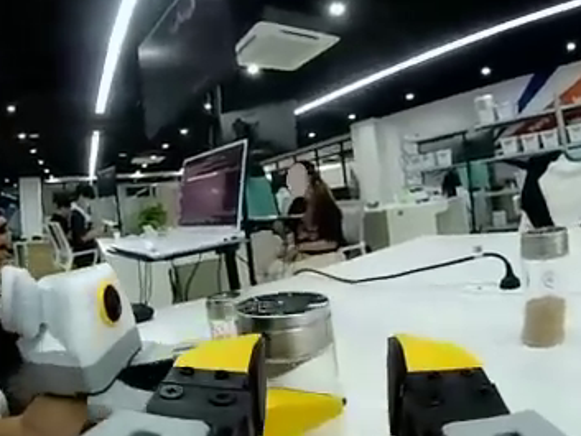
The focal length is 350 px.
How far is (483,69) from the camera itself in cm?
456.3

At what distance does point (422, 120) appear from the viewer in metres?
5.51

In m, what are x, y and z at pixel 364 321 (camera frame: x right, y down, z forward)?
(0.106, 0.155, 0.491)

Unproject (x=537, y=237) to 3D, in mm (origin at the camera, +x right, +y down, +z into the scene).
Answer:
(238, 25, 277)

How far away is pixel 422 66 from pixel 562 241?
528.1 cm

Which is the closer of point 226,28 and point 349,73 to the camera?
point 226,28

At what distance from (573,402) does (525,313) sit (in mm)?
134

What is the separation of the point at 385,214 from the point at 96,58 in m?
3.77

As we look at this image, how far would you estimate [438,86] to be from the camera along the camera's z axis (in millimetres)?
5171

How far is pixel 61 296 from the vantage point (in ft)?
0.49

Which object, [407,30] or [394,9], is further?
[407,30]

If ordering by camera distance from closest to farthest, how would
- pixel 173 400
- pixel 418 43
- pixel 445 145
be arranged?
pixel 173 400 < pixel 418 43 < pixel 445 145

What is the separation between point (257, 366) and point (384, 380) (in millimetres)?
254

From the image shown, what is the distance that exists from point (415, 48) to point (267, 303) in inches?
187.72

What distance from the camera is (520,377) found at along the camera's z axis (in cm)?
23.9

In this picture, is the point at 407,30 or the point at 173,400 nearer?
the point at 173,400

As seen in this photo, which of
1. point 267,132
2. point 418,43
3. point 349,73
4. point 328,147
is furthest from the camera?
point 328,147

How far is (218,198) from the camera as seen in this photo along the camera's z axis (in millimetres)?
939

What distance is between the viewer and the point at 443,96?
208.05 inches

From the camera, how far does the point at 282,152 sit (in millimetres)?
2123

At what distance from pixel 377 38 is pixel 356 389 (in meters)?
4.26

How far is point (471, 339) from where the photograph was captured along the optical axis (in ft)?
1.14

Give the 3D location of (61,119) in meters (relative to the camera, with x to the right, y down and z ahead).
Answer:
(-3.850, -1.496, 4.697)
